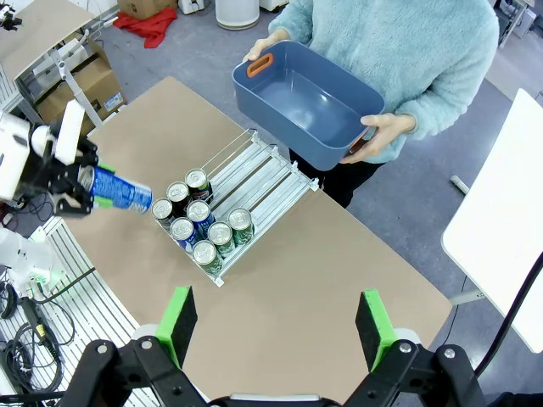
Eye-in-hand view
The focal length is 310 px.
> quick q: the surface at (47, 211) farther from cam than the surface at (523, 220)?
yes
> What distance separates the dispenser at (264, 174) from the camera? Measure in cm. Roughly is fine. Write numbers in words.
eighty-four centimetres
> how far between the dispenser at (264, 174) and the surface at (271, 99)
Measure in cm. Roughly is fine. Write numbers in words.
twenty-two centimetres
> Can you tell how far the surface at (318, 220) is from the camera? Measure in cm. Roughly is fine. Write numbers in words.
eighty centimetres
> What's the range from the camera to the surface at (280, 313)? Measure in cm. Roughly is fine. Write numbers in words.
seventy-one centimetres
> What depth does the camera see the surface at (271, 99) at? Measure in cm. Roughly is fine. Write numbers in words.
sixty-nine centimetres
